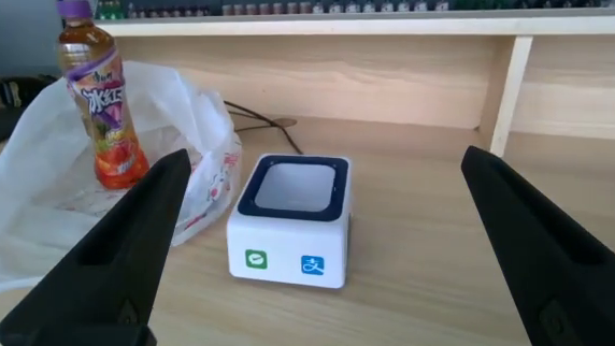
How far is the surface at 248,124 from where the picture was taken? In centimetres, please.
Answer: It's roughly 63.6 centimetres from the lens.
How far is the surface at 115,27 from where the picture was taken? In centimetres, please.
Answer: It's roughly 57.0 centimetres from the lens.
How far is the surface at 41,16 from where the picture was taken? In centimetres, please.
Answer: It's roughly 59.4 centimetres from the lens.
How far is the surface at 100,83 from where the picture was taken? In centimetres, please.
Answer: It's roughly 39.2 centimetres from the lens.
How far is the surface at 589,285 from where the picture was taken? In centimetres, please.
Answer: It's roughly 7.0 centimetres from the lens.
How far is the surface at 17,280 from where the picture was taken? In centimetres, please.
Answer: It's roughly 28.7 centimetres from the lens.
